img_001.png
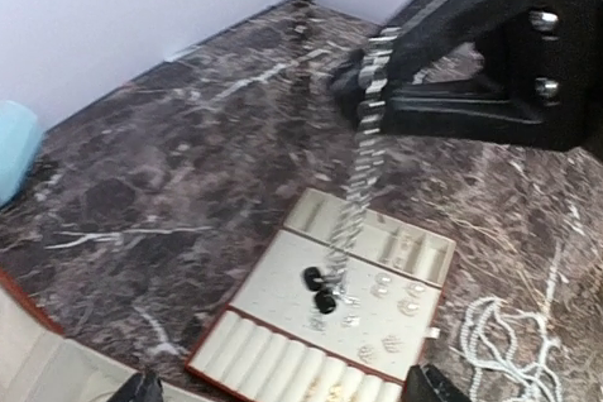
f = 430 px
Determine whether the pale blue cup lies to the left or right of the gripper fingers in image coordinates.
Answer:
Left.
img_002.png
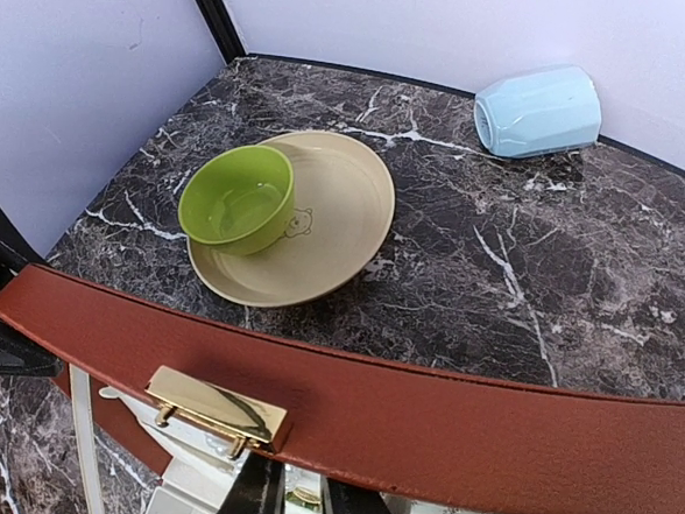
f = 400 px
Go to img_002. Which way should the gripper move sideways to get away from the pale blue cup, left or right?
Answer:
Left.
